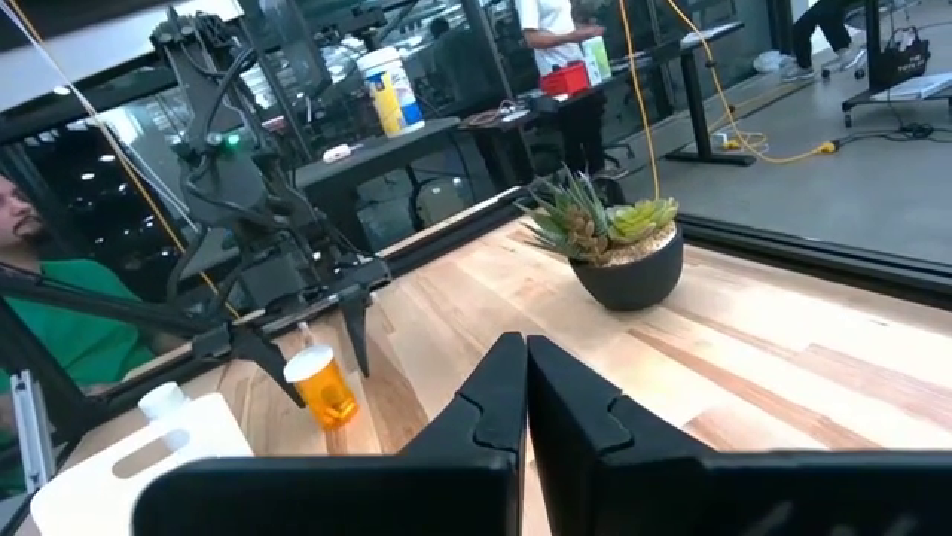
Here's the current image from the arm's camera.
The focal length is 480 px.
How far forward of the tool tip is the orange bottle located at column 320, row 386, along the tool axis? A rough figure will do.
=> Looks like 26 centimetres.
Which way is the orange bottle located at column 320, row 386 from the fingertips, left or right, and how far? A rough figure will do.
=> That's 15 centimetres to the left.
